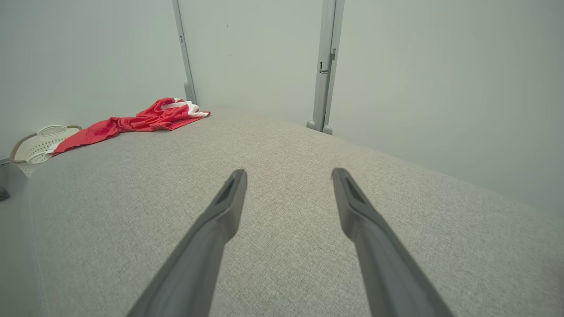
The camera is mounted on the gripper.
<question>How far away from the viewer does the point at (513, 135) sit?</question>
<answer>451 millimetres</answer>
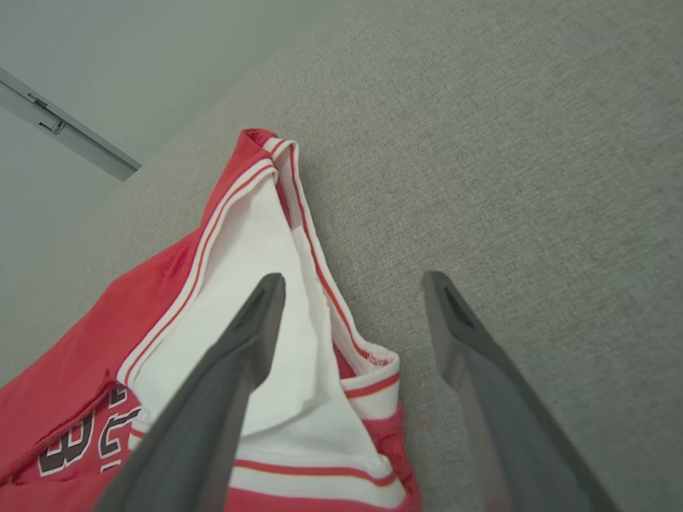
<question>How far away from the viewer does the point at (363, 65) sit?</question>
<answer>244 millimetres</answer>
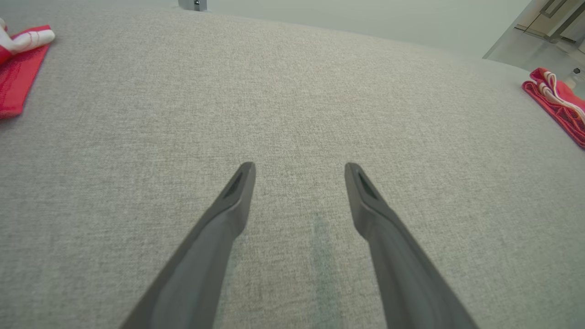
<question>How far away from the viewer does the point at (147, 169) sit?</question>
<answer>124 millimetres</answer>
